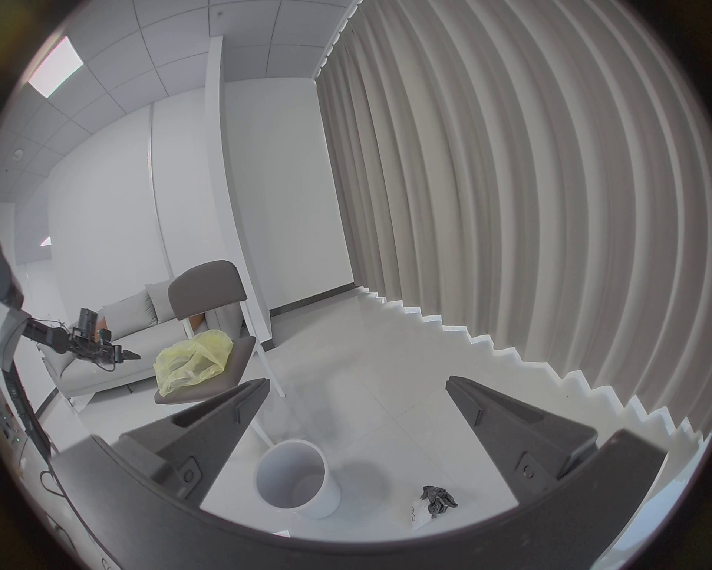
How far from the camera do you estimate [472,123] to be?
0.686 meters

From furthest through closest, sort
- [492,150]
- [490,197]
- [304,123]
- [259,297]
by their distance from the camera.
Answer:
1. [304,123]
2. [259,297]
3. [490,197]
4. [492,150]

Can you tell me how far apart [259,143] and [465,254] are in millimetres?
2360

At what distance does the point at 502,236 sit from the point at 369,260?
1418mm

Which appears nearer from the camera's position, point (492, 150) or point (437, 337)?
point (492, 150)

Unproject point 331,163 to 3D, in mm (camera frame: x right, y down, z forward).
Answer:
(-295, -1496, 2117)

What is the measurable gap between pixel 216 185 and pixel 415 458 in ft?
6.237

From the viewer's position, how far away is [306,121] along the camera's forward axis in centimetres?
190.3

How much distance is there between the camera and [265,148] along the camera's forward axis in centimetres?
178.7

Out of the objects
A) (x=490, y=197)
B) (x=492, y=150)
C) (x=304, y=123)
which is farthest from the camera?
(x=304, y=123)

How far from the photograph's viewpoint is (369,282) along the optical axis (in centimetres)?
218.4

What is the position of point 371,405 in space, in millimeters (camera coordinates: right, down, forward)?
(77, 577, 833)

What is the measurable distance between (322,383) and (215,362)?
647 mm

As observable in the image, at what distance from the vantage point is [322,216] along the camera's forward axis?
2224 millimetres

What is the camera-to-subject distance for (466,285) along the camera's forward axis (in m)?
1.090

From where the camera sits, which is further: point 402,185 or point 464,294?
point 402,185

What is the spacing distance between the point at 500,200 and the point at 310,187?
1998 millimetres

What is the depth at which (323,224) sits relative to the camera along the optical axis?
224.7cm

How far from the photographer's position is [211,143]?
999 mm

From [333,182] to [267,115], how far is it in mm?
1181

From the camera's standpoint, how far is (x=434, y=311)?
1430mm

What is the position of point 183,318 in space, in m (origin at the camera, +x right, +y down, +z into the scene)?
(-0.821, 0.161, 0.714)

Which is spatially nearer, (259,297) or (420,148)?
(420,148)
